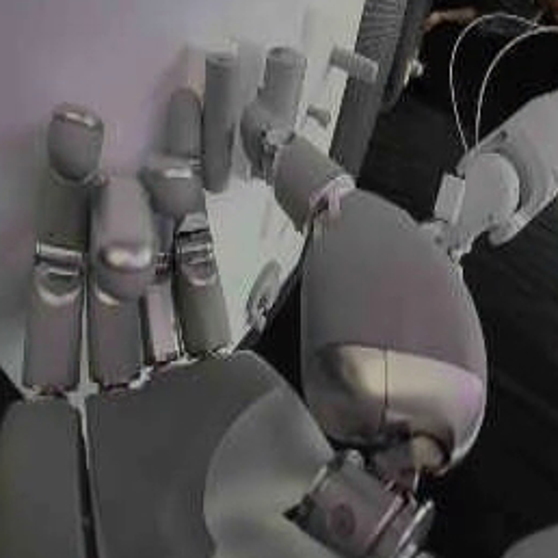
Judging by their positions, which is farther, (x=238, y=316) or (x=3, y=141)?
(x=238, y=316)

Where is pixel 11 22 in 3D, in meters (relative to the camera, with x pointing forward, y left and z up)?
(0.041, 0.072, 0.051)

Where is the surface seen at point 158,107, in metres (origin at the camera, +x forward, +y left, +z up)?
(0.104, 0.050, 0.057)

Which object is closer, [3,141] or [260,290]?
[3,141]

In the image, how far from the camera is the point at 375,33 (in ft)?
1.188

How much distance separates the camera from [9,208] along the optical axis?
6.7 centimetres

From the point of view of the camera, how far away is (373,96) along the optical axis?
528 mm

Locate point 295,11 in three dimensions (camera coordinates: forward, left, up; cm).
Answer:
(15.4, -1.6, 13.7)

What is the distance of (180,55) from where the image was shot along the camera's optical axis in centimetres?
9.9

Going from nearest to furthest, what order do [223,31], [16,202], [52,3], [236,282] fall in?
[52,3], [16,202], [223,31], [236,282]

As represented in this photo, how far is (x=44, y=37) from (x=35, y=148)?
0.029 m

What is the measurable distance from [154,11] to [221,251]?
15.4cm

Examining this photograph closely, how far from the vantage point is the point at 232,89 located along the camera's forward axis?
0.108 m

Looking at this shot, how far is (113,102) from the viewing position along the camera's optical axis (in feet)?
0.276

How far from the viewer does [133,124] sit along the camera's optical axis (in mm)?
97

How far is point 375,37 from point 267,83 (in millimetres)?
358

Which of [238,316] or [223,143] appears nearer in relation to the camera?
[223,143]

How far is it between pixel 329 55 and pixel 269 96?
133 millimetres

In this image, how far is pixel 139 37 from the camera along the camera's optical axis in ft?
0.260

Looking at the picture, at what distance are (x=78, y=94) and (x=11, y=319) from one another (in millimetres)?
79

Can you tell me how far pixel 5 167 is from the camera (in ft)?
0.197

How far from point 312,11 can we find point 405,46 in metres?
1.360

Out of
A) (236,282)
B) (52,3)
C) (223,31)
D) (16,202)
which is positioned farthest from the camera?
(236,282)
